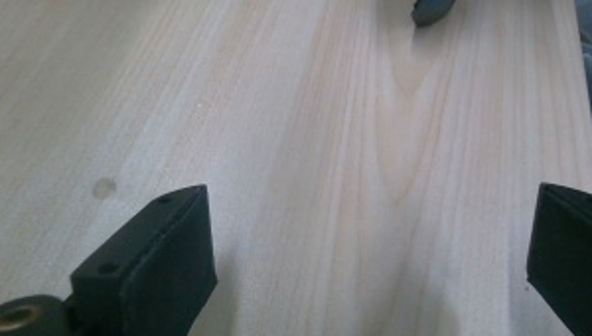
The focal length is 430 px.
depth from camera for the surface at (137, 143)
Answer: ~13.1 cm
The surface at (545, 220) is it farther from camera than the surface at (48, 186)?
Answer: no
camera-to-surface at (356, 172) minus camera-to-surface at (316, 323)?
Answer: ~2.3 cm
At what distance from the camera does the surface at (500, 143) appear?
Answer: ~14.4 cm
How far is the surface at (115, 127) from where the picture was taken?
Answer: ~13.3 cm
